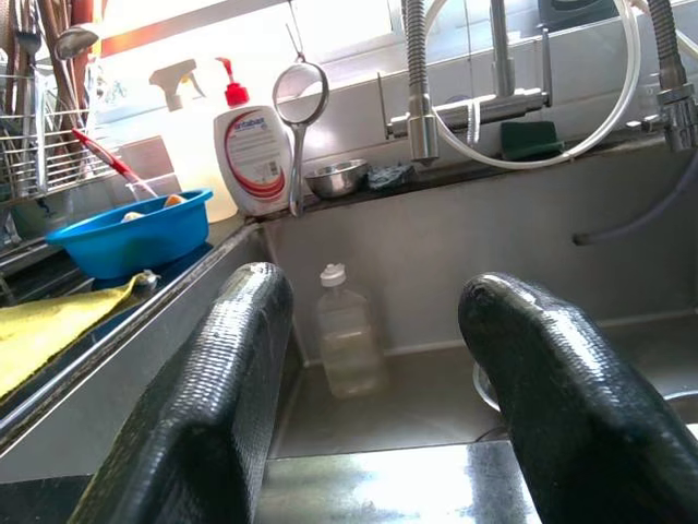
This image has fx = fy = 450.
viewer distance to the surface at column 349, row 418 (millimeters) = 505
distance camera to the surface at column 441, row 86 (millimeters) = 527
estimated depth of the surface at column 248, row 120 (millimeters) = 523
depth at the surface at column 337, row 399 (millimeters) = 543
closest to lens, the surface at column 555, row 384 or the surface at column 474, row 62 = surface at column 555, row 384
range to the surface at column 277, row 42 (millimeters) = 553
